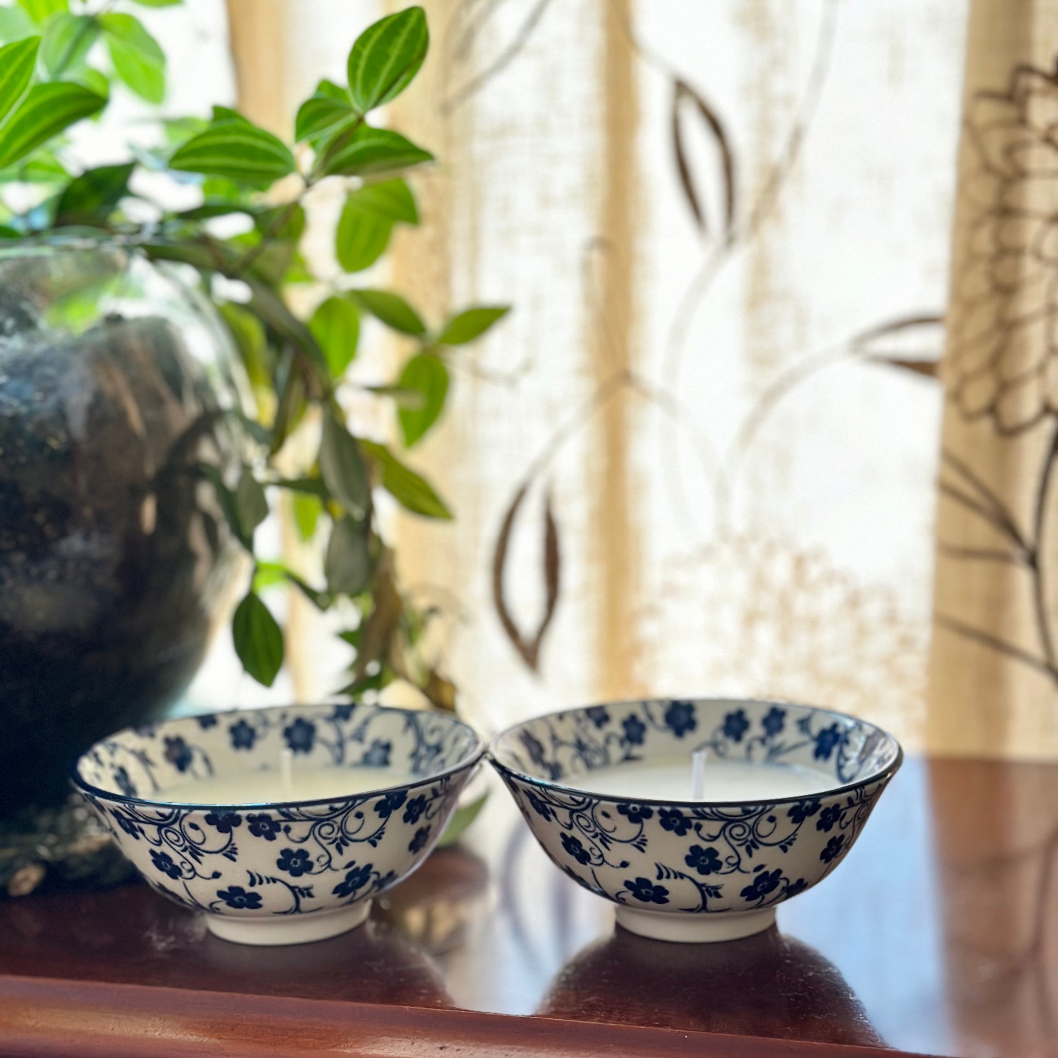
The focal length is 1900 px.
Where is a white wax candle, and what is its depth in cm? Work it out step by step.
Pixel: (711, 780)
Opposite edges: (559, 780), (838, 782)
Apparent size = √((838 - 559)² + (782 - 780)²) = 279 px
Real size ≈ 8.3 cm
Distance from the camera = focal length · real size / apparent size = 1900 · 8.3 / 279 = 56.5 cm
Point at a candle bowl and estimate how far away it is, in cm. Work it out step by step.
Pixel: (278, 838)
Opposite edges: (104, 822), (456, 797)
Apparent size = √((456 - 104)² + (822 - 797)²) = 353 px
Real size ≈ 9.7 cm
Distance from the camera = focal length · real size / apparent size = 1900 · 9.7 / 353 = 52.2 cm
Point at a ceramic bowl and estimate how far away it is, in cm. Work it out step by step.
Pixel: (689, 836)
Opposite edges: (517, 804), (873, 807)
Apparent size = √((873 - 517)² + (807 - 804)²) = 356 px
Real size ≈ 9.6 cm
Distance from the camera = focal length · real size / apparent size = 1900 · 9.6 / 356 = 51.2 cm
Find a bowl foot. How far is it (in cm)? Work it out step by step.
Pixel: (290, 926)
Opposite edges: (212, 932), (366, 917)
Apparent size = √((366 - 212)² + (932 - 917)²) = 155 px
Real size ≈ 4.4 cm
Distance from the camera = focal length · real size / apparent size = 1900 · 4.4 / 155 = 53.9 cm
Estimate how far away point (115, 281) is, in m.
0.61
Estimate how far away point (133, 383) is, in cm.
59.6
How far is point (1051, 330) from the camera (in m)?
0.77
